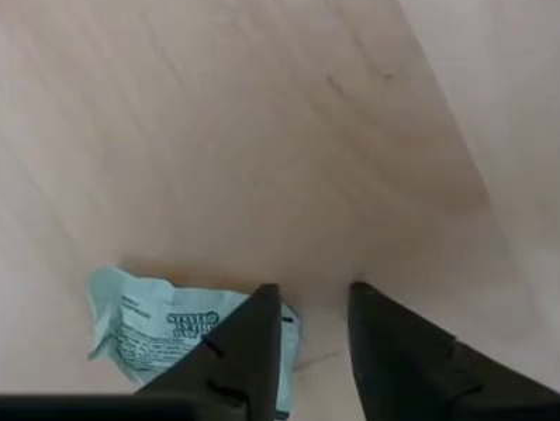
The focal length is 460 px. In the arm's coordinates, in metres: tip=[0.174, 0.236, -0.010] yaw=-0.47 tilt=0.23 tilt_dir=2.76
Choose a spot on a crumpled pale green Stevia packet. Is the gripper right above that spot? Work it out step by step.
Crumpled pale green Stevia packet: pixel (161, 331)
Going straight down, the gripper lands at: (313, 290)
Offset right in the picture: about -0.039 m
Offset up in the picture: about -0.014 m
Picture right, in the arm's axes = (cos(yaw), sin(yaw)) = (cos(-0.47), sin(-0.47)) = (0.892, -0.453)
Picture up, in the arm's axes = (-sin(yaw), cos(yaw)) = (0.453, 0.892)
Move = offset right * picture right + offset up * picture up = -0.039 * (0.892, -0.453) + (-0.014) * (0.453, 0.892) = (-0.041, 0.005) m
New position = tip + move = (0.174, 0.236) + (-0.041, 0.005) = (0.133, 0.241) m
Length of the move = sqrt((-0.041)^2 + 0.005^2) = 0.041 m
Lined up (within 0.02 m)? 0.041 >= 0.02, so no
